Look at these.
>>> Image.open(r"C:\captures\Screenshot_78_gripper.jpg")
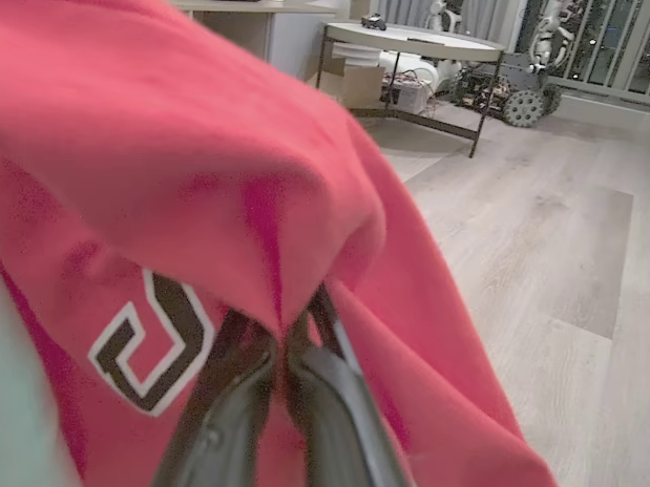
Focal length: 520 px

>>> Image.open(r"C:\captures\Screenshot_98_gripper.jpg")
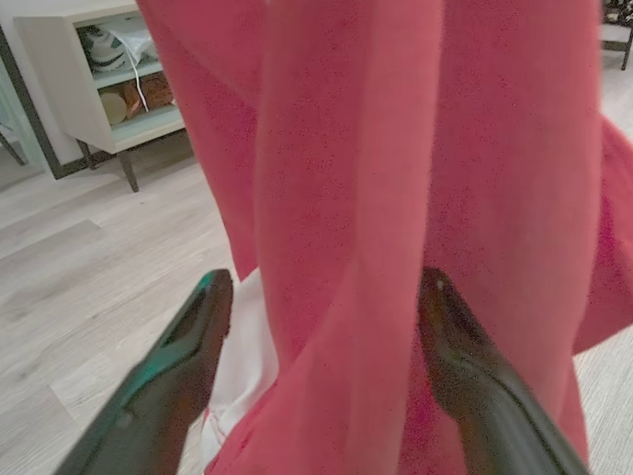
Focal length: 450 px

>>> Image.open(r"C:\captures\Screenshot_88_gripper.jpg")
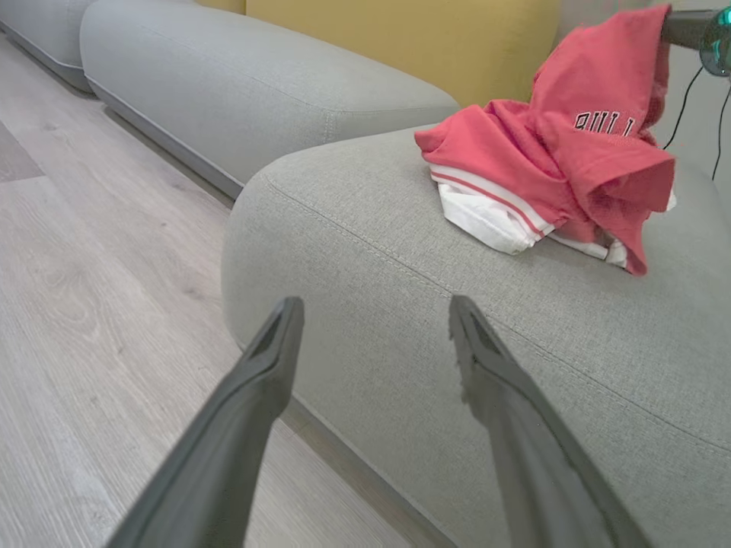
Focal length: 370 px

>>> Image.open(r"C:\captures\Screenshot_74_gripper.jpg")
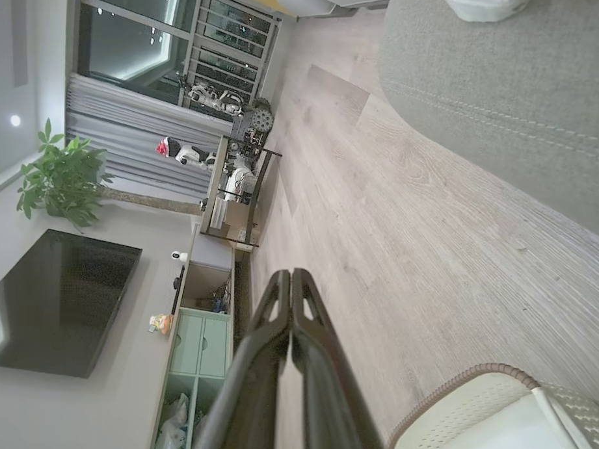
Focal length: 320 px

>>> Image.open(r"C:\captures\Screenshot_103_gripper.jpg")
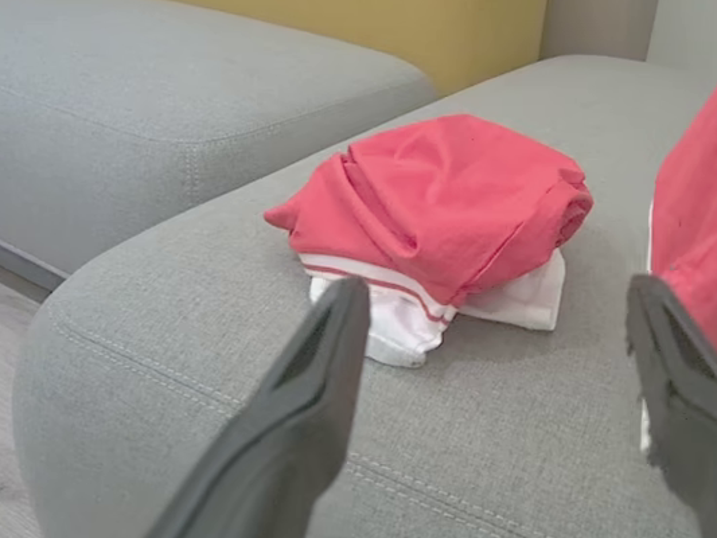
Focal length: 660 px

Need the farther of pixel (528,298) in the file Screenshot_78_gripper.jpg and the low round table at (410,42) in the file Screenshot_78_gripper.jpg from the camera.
The low round table at (410,42) in the file Screenshot_78_gripper.jpg.
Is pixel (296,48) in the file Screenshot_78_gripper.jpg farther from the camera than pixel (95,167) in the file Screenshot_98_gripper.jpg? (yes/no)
Yes.
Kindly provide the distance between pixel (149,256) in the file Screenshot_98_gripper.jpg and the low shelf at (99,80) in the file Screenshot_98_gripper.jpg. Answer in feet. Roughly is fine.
2 ft.
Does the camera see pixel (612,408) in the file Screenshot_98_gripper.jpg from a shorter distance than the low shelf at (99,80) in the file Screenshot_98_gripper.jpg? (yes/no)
Yes.
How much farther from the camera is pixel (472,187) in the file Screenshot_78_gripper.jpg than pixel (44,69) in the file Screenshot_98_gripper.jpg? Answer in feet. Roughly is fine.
2 ft.
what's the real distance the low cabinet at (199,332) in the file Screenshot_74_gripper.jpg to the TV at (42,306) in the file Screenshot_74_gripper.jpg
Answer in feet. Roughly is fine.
3 ft.
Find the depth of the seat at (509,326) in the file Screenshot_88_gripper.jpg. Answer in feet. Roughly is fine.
1 ft.
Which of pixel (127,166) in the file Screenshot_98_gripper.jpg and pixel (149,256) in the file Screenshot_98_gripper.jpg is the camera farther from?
Pixel (127,166) in the file Screenshot_98_gripper.jpg.
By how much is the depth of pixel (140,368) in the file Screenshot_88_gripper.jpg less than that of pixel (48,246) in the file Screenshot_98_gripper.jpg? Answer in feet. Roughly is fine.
2 ft.
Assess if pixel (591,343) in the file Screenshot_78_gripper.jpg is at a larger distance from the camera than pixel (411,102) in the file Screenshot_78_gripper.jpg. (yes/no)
No.
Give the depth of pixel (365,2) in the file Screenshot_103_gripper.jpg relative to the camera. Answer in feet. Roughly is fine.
4 ft.
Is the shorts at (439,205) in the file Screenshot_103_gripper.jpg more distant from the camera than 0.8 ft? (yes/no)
Yes.
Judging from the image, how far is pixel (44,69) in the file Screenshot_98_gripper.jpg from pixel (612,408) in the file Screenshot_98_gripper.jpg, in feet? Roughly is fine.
5 ft.
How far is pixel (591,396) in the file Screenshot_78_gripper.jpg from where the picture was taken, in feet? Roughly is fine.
3 ft.
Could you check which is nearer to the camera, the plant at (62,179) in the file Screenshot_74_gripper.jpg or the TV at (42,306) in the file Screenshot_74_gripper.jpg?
The TV.
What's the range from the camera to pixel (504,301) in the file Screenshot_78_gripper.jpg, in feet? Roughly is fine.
4 ft.
